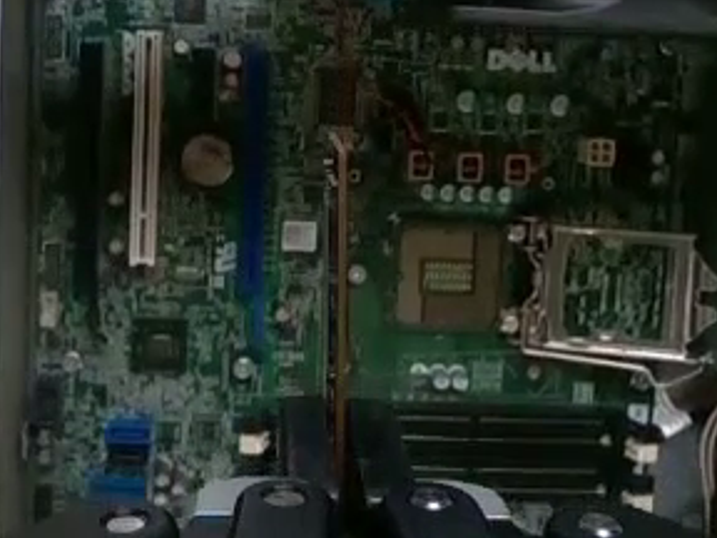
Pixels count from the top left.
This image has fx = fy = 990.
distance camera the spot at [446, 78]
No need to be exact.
37 centimetres.
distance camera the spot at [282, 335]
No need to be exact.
38 centimetres.
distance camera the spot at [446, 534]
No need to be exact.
12 centimetres.
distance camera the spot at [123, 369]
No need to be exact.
38 centimetres.
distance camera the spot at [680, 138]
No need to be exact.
39 centimetres.
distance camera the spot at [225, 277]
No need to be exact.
38 centimetres.
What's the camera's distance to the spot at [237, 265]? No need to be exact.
37 centimetres.
